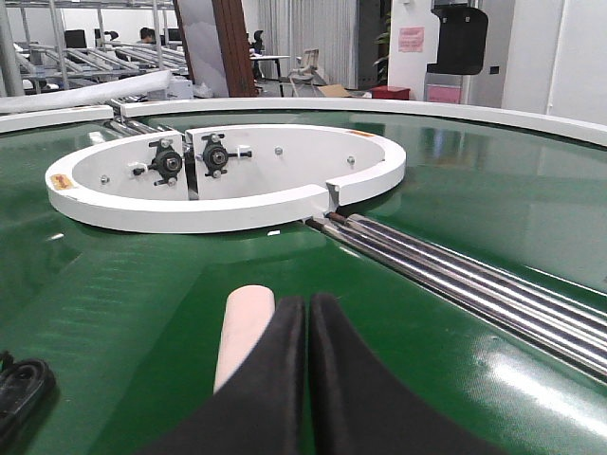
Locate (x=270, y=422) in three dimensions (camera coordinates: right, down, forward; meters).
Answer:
(-0.005, 0.029, 0.066)

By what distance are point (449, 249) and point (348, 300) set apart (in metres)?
0.179

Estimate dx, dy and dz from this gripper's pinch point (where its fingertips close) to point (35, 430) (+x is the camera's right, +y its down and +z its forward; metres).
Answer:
(-0.184, 0.120, 0.203)

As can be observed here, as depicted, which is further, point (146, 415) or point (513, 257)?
point (513, 257)

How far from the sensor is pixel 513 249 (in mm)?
579

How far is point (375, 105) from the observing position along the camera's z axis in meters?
1.598

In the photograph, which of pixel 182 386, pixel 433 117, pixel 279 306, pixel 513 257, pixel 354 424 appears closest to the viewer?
pixel 354 424

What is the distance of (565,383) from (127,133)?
120.6cm

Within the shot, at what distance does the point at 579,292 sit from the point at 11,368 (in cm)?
51.4

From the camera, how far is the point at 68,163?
82.7cm

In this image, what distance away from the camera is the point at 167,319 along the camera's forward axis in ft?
1.454

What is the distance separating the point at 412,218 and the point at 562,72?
301.4cm

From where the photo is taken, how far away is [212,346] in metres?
0.405

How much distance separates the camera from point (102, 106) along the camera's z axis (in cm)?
149.4

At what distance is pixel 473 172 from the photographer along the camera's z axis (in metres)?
0.899

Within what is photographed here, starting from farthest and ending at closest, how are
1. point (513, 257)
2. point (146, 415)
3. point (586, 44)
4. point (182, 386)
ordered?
point (586, 44) > point (513, 257) > point (182, 386) > point (146, 415)

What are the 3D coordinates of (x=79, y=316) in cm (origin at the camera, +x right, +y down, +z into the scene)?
(-21.5, 10.0, 45.2)

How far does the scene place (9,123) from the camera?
1.291 meters

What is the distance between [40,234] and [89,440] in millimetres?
400

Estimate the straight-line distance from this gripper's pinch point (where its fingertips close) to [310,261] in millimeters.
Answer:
432

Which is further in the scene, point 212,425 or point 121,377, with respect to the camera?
point 121,377

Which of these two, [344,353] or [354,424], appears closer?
[354,424]

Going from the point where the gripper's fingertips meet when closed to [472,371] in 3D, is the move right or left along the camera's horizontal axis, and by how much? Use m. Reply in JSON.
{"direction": "right", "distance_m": 0.131}

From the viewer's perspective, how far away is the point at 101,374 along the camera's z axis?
0.375 meters

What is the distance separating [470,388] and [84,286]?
390 millimetres

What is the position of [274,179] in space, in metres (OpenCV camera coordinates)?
(-0.074, -0.079, 1.163)

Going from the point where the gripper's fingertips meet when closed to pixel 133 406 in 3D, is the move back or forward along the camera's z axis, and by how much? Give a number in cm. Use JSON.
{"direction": "forward", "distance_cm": 22.2}
